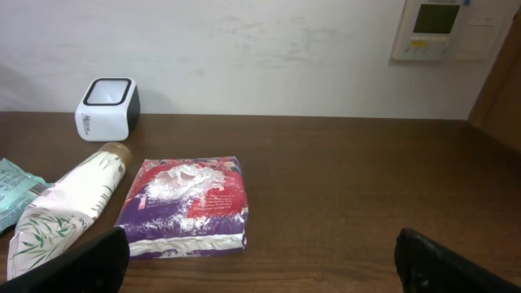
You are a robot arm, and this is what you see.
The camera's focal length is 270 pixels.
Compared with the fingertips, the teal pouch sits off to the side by 0.285m left.
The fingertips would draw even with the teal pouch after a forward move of 0.192m.
